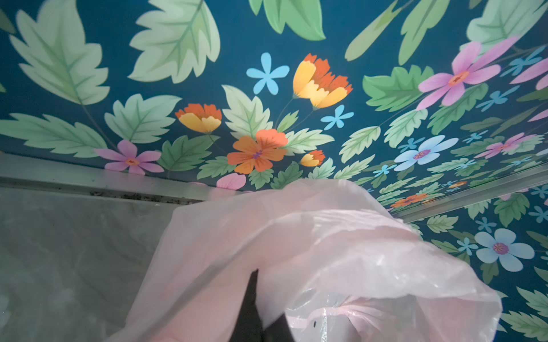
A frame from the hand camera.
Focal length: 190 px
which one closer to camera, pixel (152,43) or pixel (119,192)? pixel (152,43)
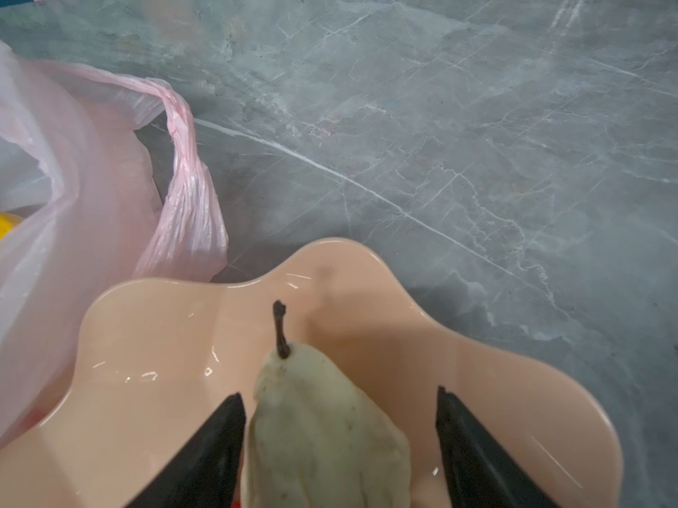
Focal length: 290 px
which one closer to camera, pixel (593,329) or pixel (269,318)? pixel (269,318)
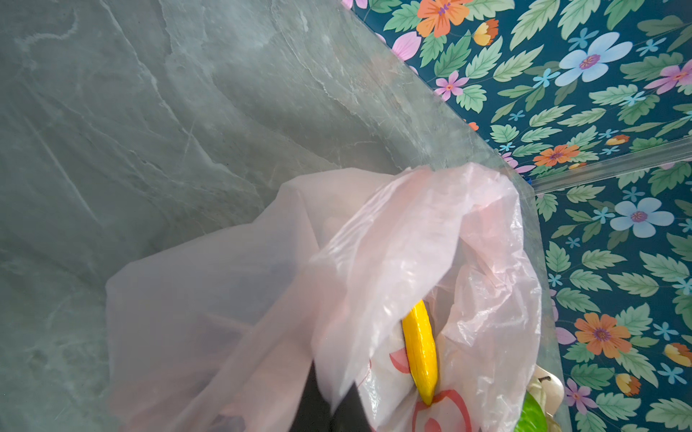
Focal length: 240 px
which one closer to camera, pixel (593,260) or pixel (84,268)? pixel (84,268)
